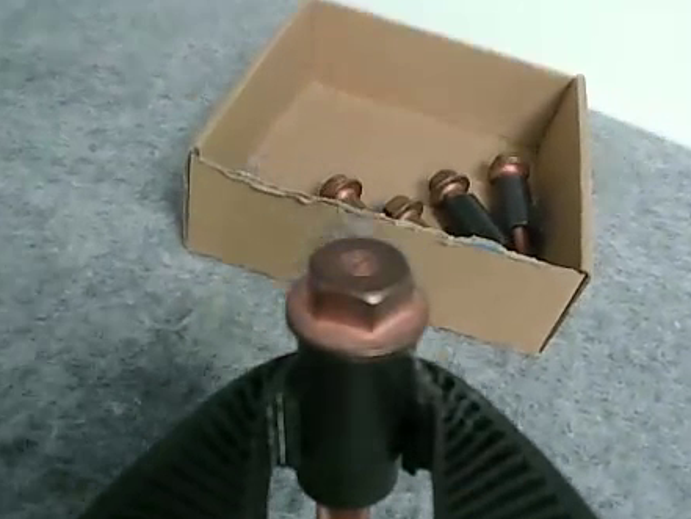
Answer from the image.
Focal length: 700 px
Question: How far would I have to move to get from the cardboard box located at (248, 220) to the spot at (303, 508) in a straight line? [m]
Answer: about 0.105 metres

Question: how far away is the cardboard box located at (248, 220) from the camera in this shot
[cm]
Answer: about 26.7 centimetres

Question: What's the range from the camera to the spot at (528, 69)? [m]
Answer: about 0.360 metres

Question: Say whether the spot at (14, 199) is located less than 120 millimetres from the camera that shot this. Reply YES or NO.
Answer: NO

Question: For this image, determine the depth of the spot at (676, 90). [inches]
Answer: about 16.4 inches

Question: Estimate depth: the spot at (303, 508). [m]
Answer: about 0.223 metres

